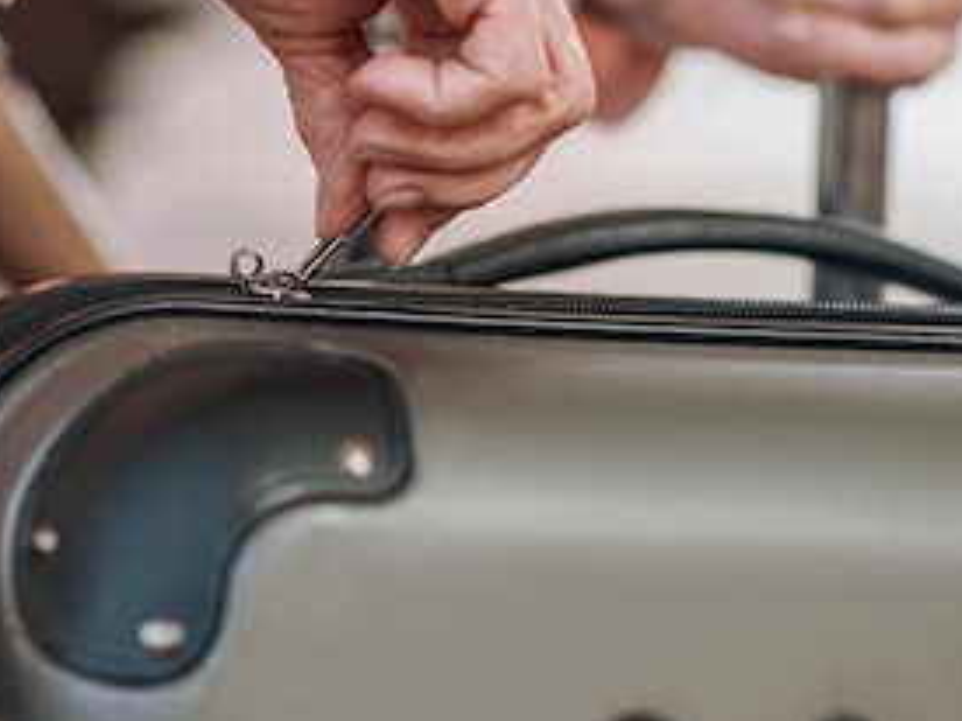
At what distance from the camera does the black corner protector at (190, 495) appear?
30.5 inches.

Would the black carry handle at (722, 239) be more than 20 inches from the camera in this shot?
Yes.

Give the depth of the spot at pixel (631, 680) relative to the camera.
31.2 inches.

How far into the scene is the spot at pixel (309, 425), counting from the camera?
30.9 inches.

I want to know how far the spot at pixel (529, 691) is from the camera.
30.9 inches.

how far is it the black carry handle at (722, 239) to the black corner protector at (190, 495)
6.9 inches.

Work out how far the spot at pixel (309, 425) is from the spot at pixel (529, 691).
2.8 inches.

